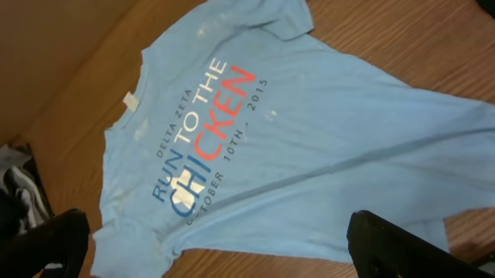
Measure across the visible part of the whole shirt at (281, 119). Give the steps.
Actual size ≈ 67.5 cm
Edge pixels: (105, 134), (488, 103)
Apparent size = √((488 − 105)² + (134 − 103)²) = 384 px
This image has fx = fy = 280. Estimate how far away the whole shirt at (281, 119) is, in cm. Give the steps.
Distance from the camera = focal length × actual size / apparent size = 280 × 67.5 / 384 = 49.2 cm
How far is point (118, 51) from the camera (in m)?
0.658
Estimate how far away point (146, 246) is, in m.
0.563
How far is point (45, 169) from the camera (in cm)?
72.3
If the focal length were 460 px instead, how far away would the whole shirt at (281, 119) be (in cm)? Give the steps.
Distance from the camera = focal length × actual size / apparent size = 460 × 67.5 / 384 = 80.9 cm
